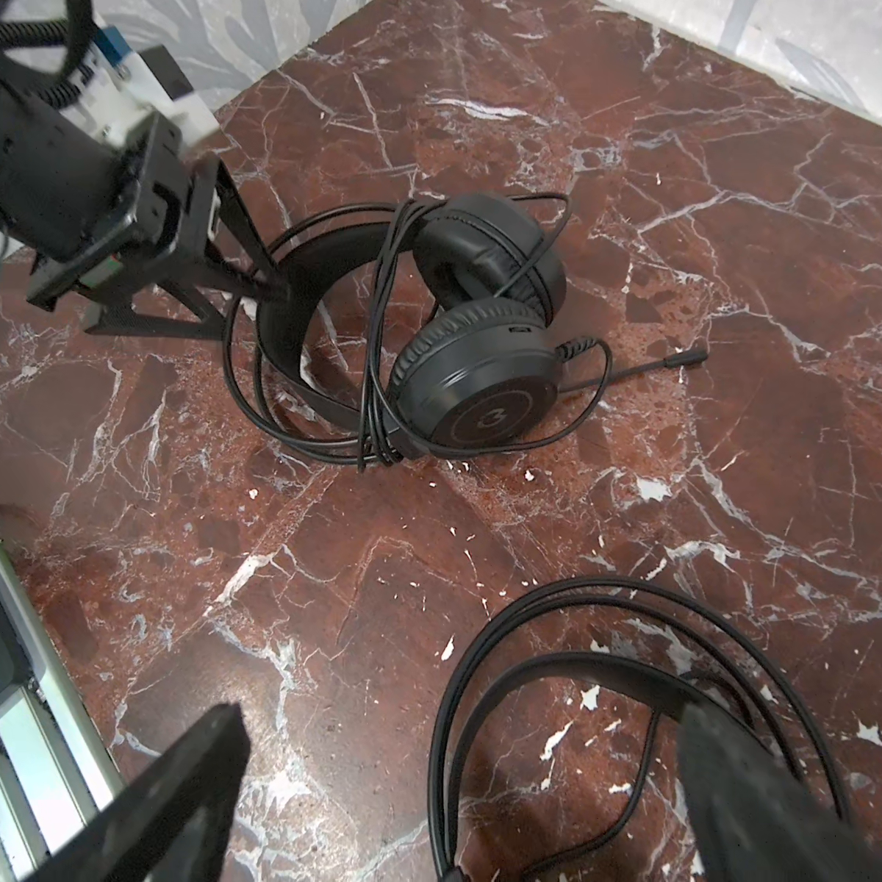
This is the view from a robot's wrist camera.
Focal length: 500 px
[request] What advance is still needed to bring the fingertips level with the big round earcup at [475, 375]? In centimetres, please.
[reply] Around 18.2 centimetres forward.
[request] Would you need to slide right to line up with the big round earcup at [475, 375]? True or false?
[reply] True
